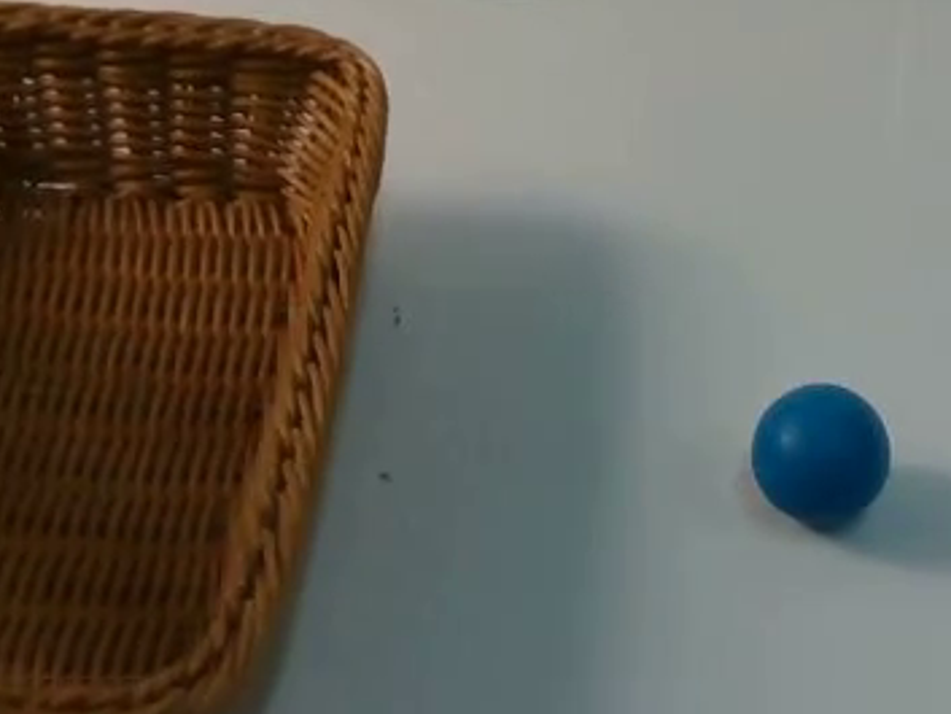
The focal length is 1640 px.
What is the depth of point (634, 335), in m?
0.55
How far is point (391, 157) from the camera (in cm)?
60.2
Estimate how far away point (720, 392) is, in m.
0.54
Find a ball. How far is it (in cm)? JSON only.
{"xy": [823, 456], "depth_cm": 48.7}
